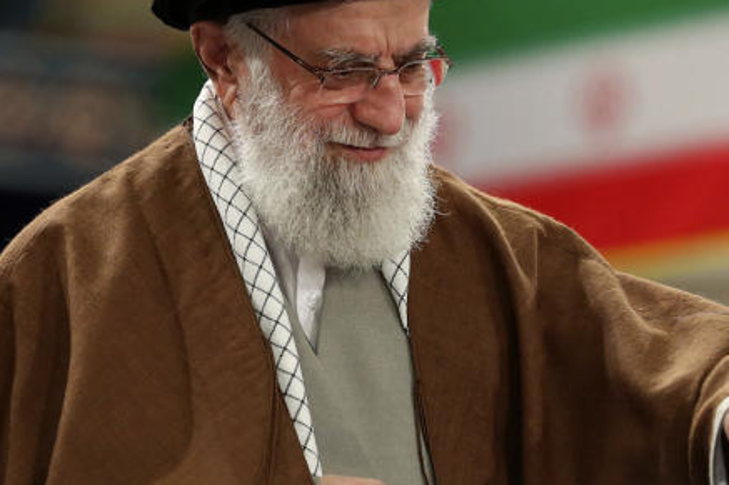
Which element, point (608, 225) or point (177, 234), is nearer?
point (177, 234)

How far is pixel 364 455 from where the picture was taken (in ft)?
16.7

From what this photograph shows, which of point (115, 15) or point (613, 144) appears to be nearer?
point (613, 144)

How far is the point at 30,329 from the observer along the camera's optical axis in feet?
16.4

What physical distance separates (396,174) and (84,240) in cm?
33

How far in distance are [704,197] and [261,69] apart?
7.63 m

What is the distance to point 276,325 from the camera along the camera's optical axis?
16.6ft

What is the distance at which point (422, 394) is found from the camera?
202 inches

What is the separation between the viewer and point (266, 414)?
16.2ft

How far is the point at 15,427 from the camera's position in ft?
16.1

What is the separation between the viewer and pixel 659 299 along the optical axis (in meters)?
5.29

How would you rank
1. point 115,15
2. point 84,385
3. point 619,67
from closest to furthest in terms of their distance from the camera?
point 84,385 < point 619,67 < point 115,15

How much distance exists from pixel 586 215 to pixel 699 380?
28.3 feet

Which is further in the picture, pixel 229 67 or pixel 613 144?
pixel 613 144

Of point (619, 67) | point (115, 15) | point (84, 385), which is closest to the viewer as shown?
point (84, 385)

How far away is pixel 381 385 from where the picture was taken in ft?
17.0

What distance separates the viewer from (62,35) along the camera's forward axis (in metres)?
17.1

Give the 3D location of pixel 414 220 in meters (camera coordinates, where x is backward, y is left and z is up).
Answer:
(-5.24, -0.05, 0.02)

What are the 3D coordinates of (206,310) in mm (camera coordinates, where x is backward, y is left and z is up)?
(-5035, 156, -67)

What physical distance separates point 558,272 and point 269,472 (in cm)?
63

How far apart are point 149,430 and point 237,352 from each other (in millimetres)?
153

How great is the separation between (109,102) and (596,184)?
3716 millimetres

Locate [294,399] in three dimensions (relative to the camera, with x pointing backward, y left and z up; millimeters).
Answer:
(-5003, 68, -153)
